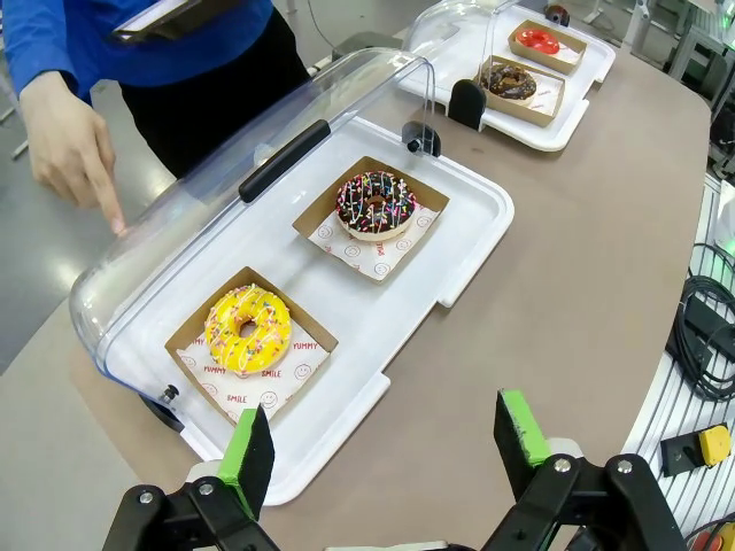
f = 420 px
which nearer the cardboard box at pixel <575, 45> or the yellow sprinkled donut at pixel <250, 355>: The yellow sprinkled donut
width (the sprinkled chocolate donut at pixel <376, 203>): 92 mm
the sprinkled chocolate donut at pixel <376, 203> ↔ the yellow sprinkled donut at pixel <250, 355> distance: 220 mm
